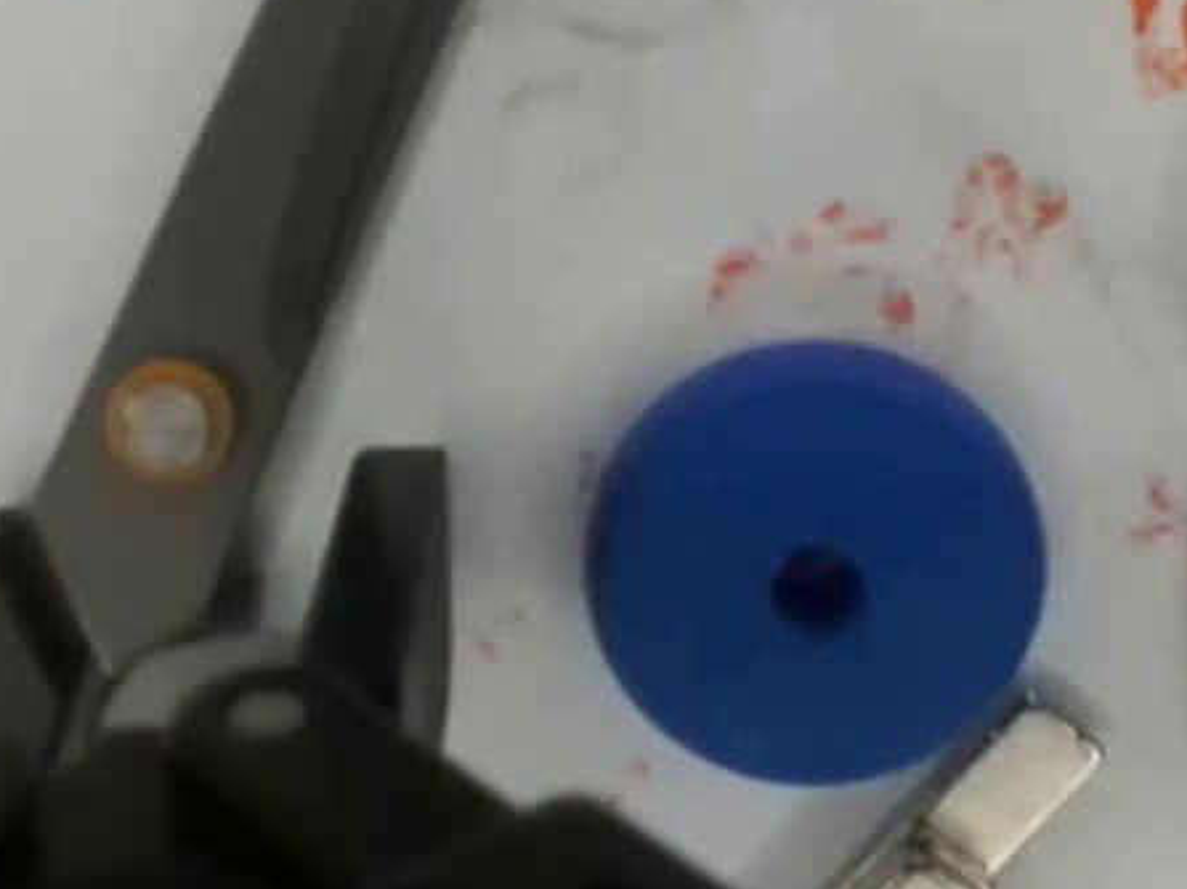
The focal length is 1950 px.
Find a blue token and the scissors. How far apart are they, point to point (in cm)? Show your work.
Blue token: at (819, 547), depth ≈ 16.0 cm
Scissors: at (110, 579), depth ≈ 16.0 cm
Offset across the image ≈ 5.8 cm
Depth offset = 16.0 - 16.0 = 0.0 cm
Straight-line distance = sqrt(offset across the image^2 + depth offset^2) = sqrt(5.8^2 + 0.0^2) = 5.8 cm
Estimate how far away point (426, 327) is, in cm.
16.2
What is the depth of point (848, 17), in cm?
15.6
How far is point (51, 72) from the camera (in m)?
0.157
